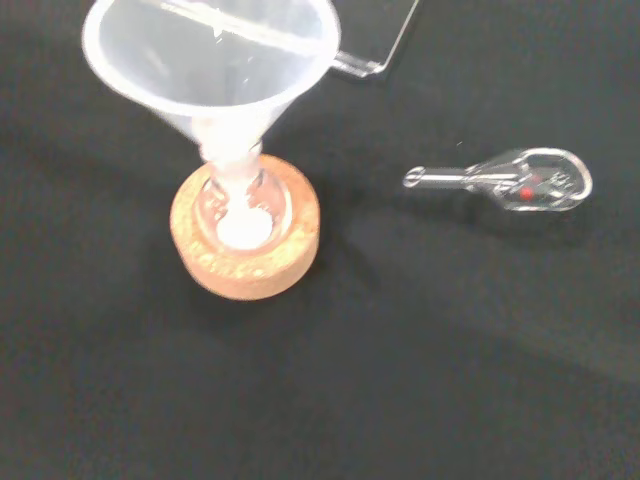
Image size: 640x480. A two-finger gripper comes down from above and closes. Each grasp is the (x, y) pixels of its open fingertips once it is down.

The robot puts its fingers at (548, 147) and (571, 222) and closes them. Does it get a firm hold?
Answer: Yes

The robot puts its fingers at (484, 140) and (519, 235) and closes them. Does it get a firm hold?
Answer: Yes

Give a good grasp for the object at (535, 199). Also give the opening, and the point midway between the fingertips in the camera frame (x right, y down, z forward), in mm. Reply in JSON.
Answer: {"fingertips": [[487, 155], [505, 216]], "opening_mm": 44, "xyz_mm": [104, -34, 370]}

